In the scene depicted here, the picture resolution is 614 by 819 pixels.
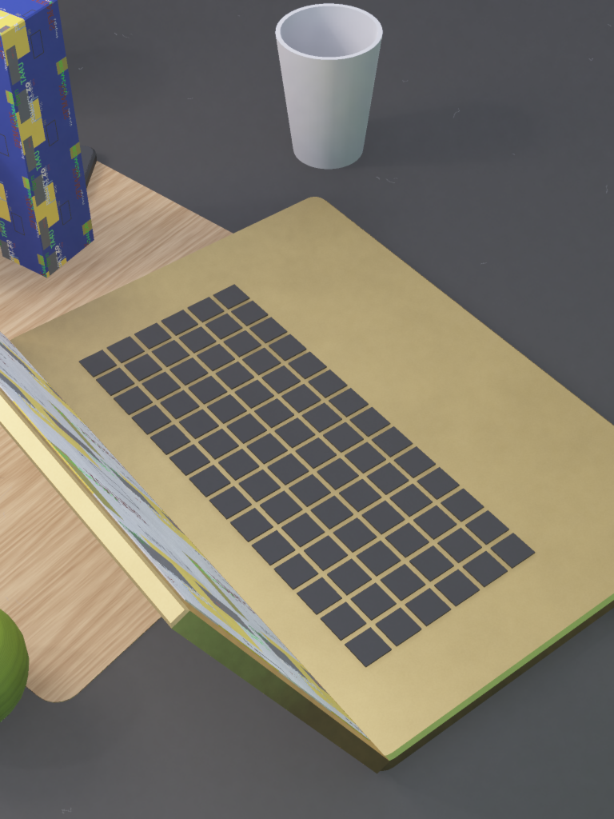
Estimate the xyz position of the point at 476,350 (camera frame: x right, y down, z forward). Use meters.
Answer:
(0.099, -0.034, 0.784)

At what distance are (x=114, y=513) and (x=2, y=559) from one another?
24.6cm

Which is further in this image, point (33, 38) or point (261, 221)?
point (261, 221)

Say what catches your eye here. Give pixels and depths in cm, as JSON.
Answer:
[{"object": "laptop", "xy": [325, 475], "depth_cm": 71.6}]

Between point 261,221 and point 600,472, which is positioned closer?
point 600,472

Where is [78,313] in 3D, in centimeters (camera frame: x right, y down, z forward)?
(-13.8, -5.8, 80.8)

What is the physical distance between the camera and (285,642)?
0.643 meters

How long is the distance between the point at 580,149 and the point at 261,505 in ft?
1.315

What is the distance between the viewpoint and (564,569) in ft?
2.207

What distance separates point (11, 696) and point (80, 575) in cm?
9.7

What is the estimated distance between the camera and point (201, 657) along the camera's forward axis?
0.653 m

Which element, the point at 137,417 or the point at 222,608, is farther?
the point at 137,417

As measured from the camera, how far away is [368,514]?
2.286 feet

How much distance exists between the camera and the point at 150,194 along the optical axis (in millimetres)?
909

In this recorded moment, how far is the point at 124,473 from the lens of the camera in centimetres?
67.2

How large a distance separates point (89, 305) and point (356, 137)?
0.759 feet

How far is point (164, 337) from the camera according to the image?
0.791m

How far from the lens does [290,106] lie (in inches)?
35.63
